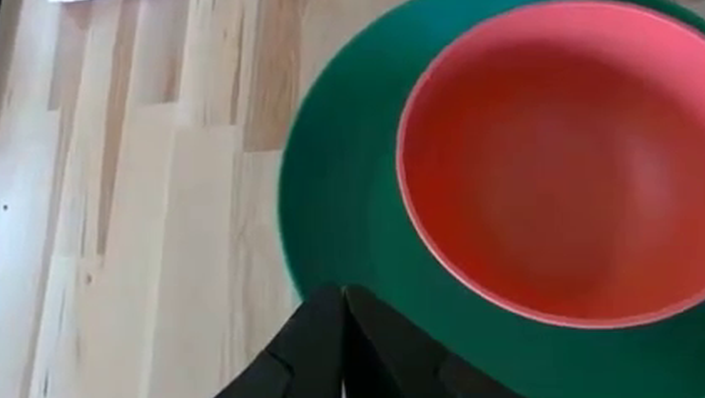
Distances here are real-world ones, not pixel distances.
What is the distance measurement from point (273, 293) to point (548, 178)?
0.17 meters

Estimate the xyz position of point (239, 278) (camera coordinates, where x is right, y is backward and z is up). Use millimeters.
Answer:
(-71, -334, -50)

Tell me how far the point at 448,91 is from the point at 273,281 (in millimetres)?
151

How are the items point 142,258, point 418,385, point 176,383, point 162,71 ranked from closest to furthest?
point 418,385, point 176,383, point 142,258, point 162,71

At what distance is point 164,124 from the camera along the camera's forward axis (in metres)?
0.38

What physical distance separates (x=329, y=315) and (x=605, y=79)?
259 mm

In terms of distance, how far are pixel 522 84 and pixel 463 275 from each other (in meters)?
0.12

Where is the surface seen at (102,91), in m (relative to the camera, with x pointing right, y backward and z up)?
(-0.191, -0.399, 0.083)

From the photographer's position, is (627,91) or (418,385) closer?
(418,385)

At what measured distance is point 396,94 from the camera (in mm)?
343

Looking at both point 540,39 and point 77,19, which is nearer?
point 540,39

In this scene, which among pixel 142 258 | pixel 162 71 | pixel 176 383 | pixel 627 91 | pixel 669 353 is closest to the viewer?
pixel 669 353

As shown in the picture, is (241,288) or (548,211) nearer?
(548,211)

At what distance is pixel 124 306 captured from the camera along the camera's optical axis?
0.34m

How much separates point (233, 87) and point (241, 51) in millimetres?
30

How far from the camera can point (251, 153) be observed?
0.36 meters

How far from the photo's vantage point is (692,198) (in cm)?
26.5

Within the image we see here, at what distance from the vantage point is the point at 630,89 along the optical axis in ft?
0.96

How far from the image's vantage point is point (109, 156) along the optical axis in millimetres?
380

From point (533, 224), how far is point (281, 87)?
187mm

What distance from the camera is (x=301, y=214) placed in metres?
0.31

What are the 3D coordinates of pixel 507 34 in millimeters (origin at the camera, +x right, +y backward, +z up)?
(74, -274, 80)

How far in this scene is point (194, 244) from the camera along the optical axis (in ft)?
1.14
